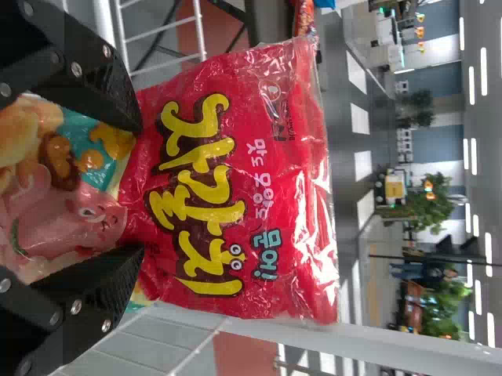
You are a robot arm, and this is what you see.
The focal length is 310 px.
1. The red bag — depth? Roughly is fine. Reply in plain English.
The red bag appears at a camera distance of 156 millimetres.
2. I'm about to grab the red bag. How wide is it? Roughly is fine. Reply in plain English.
To grasp the red bag, the gripper must open about 115 millimetres.
